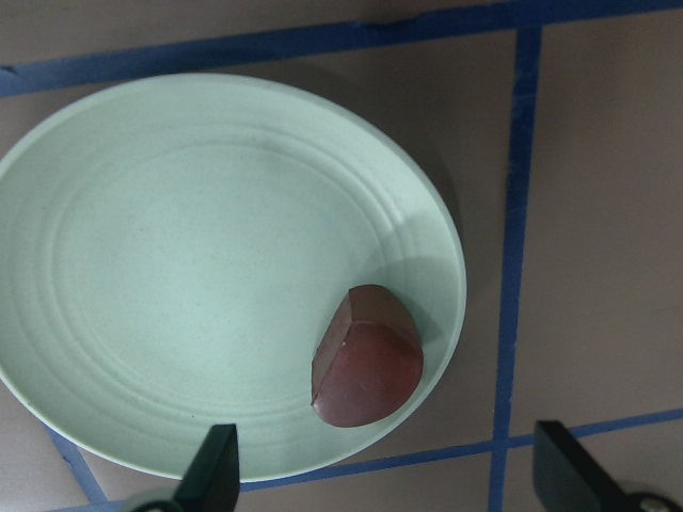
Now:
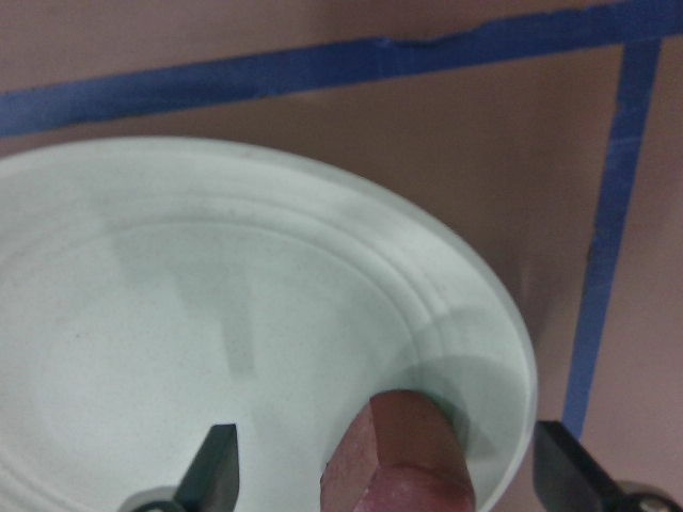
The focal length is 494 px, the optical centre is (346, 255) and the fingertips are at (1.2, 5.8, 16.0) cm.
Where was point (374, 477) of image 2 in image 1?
[349, 331]
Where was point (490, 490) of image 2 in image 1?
[438, 364]
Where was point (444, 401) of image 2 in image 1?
[405, 297]
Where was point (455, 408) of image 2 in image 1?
[413, 302]
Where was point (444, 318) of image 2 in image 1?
[402, 226]
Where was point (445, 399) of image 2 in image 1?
[406, 295]
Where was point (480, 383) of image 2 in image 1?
[429, 279]
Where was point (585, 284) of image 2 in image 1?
[507, 206]
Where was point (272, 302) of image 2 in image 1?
[279, 209]
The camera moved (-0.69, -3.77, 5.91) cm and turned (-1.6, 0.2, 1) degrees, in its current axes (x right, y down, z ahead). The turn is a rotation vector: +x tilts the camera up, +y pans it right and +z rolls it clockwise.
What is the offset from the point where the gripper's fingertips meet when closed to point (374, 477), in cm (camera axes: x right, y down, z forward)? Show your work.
Same point in image 1: (349, 331)
Lens distortion: small
Corrected for the turn = (349, 331) rotated by (1.6, -0.2, -1) degrees = (348, 317)
Parallax in y = 317 - 477 = -160 px
Pixels from centre = 317 - 255 = 62 px
Depth = (focal length × move down - pixels from centre × move ahead) / parallax = (494 × (-3.77) - 62 × 5.91) / (-160) = (-1862.38 - 366.42) / (-160) = -2228.8 / (-160) = 13.9 cm
Right of the camera = (x - centre x) × depth / focal length = (374 - 346) × 13.9 / 494 = 0.8 cm
Down from the camera = (y - centre y) × depth / focal length = (477 - 255) × 13.9 / 494 = 6.2 cm
From the fingertips = (right, down, depth) - fingertips = (0.8, 6.2, 13.9) - (1.2, 5.8, 16.0) = (-0.4, 0.4, -2.1) cm
Between the fingers? yes
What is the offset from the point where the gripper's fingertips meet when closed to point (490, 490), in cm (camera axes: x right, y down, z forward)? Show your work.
Same point in image 1: (438, 364)
Lens distortion: small
Corrected for the turn = (438, 364) rotated by (1.6, -0.2, -1) degrees = (437, 348)
Parallax in y = 348 - 490 = -142 px
Pixels from centre = 348 - 255 = 93 px
Depth = (focal length × move down - pixels from centre × move ahead) / parallax = (494 × (-3.77) - 93 × 5.91) / (-142) = (-1862.38 - 549.63) / (-142) = -2412.01 / (-142) = 17.0 cm
Right of the camera = (x - centre x) × depth / focal length = (490 - 346) × 17.0 / 494 = 5.0 cm
Down from the camera = (y - centre y) × depth / focal length = (490 - 255) × 17.0 / 494 = 8.1 cm
From the fingertips = (right, down, depth) - fingertips = (5.0, 8.1, 17.0) - (1.2, 5.8, 16.0) = (3.8, 2.3, 1.0) cm
Between the fingers? no
